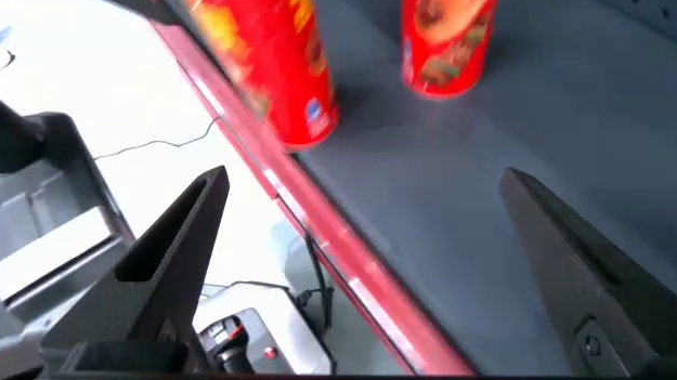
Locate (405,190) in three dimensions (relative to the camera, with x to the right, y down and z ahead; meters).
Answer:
(0.049, 0.000, 0.261)

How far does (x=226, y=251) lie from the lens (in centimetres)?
124.4

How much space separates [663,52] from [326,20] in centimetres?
28.2

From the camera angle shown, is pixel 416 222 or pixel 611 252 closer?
pixel 611 252

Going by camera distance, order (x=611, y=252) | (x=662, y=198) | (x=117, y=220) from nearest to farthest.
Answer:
(x=611, y=252), (x=662, y=198), (x=117, y=220)

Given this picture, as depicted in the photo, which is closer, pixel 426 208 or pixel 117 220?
pixel 426 208

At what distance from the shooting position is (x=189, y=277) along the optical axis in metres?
0.090

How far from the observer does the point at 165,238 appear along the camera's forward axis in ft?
0.290

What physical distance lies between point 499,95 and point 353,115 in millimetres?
117

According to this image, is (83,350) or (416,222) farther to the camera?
(416,222)

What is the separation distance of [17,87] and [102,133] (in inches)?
28.65

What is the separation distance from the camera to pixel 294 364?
0.927 meters

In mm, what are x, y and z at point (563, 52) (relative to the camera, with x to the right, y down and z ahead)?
(184, -112, 291)

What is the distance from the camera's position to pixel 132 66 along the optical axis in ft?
5.514

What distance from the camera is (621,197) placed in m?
0.237

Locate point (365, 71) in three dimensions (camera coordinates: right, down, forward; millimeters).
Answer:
(24, -105, 316)

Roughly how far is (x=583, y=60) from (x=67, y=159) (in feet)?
2.053

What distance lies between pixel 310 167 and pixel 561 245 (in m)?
0.211

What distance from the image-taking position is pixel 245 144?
0.330m

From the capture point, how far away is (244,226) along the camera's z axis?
126.3 centimetres

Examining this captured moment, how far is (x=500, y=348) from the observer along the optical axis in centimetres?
20.9

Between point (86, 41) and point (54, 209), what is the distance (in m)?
1.839

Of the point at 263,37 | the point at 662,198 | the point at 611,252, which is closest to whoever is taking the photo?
the point at 611,252
